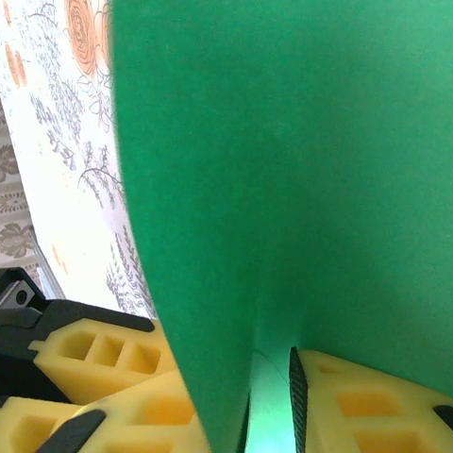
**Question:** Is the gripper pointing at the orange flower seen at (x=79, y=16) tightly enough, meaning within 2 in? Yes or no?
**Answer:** No.

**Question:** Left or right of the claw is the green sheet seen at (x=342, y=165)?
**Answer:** Right.

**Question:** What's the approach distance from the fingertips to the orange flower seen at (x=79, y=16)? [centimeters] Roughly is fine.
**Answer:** Roughly 11 cm.

